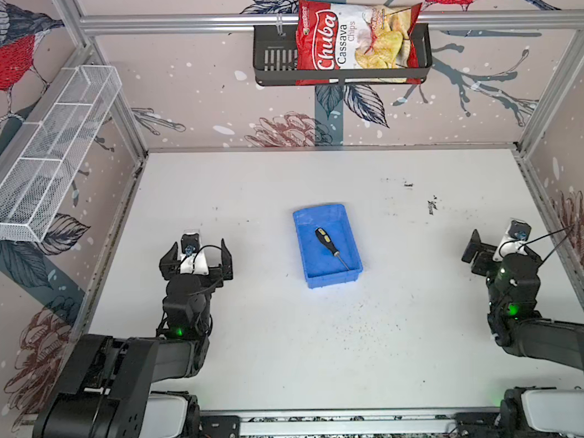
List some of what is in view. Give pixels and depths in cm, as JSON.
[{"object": "black yellow screwdriver", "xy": [320, 233], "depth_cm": 101.0}, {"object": "blue plastic bin", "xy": [322, 268], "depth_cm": 98.3}, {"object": "white wire mesh basket", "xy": [27, 200], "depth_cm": 71.6}]
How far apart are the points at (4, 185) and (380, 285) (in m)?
0.770
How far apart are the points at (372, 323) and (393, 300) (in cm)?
7.5
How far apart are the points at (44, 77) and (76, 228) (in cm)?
34.8
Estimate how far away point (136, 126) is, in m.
1.204
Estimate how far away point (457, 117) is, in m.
1.205
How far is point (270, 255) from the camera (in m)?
0.999
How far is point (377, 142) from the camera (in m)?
1.262
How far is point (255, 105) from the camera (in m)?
1.157
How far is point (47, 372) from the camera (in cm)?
84.9
